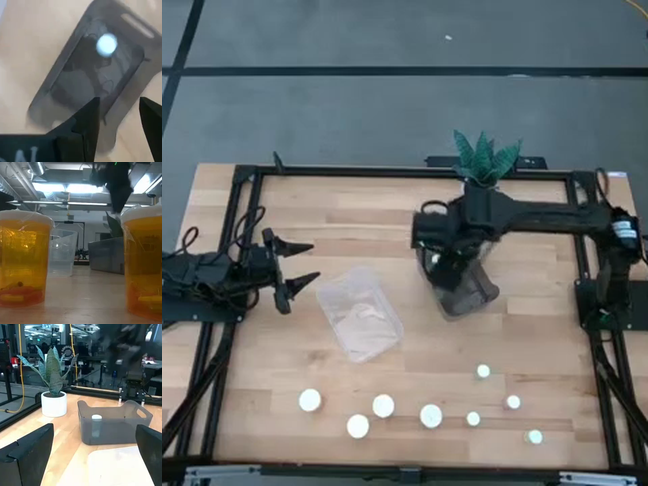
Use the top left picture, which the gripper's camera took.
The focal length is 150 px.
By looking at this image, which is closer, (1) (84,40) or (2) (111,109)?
(1) (84,40)

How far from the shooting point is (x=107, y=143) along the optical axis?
320mm

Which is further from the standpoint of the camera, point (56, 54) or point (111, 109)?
point (111, 109)

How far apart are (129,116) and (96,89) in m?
0.10

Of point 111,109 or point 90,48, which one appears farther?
point 111,109

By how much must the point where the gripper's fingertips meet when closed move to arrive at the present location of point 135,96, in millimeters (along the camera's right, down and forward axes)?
(89, 14, 191)

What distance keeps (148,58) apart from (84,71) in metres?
0.13

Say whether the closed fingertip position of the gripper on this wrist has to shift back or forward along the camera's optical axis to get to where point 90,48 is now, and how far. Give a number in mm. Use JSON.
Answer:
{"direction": "forward", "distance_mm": 167}

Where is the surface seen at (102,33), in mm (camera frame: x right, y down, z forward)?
(40, -89, 267)

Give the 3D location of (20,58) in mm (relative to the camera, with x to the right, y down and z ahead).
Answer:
(-105, -40, 276)

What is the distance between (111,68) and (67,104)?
113 millimetres

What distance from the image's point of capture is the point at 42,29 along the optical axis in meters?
0.27

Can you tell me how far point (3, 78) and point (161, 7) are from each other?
1.056 ft

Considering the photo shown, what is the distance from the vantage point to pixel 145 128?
89 millimetres

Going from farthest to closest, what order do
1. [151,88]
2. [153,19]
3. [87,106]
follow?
[151,88], [153,19], [87,106]

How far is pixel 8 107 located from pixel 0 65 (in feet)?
0.26

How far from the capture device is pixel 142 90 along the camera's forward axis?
0.29 metres

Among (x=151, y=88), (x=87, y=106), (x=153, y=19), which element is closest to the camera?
(x=87, y=106)

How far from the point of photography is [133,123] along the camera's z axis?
311 millimetres

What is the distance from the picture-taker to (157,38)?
0.27 m

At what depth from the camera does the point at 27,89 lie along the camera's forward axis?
0.948 feet

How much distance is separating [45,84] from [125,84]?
0.16 metres

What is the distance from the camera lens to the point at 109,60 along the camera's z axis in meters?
0.28

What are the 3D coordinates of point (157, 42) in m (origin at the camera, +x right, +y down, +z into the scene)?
(0.154, -0.078, 0.272)

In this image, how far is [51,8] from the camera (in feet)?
0.84

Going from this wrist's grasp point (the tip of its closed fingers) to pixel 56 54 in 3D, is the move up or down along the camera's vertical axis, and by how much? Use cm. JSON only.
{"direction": "up", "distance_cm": 6.7}

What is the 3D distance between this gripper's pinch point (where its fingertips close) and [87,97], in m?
0.19
